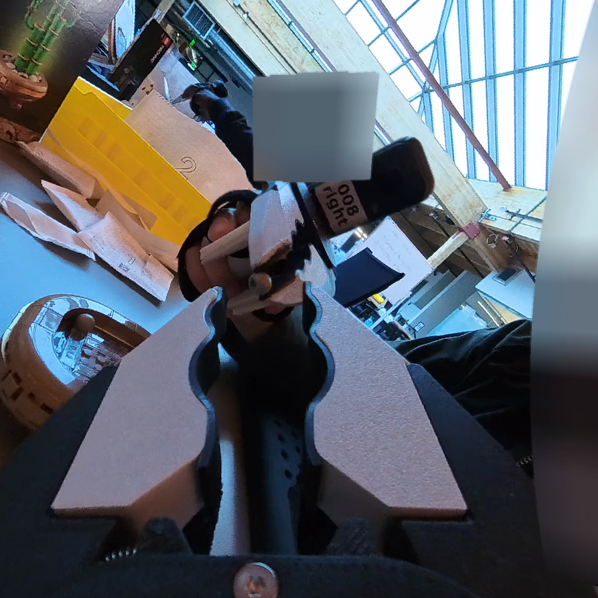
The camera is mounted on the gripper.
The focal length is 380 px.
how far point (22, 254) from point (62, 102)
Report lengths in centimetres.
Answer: 26.1 cm
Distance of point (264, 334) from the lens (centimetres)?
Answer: 38.1 cm
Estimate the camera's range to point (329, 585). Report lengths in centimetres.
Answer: 4.8 cm
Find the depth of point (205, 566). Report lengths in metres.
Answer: 0.049 m
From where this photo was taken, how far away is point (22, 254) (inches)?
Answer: 11.4 in
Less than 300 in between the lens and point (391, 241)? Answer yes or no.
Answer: yes
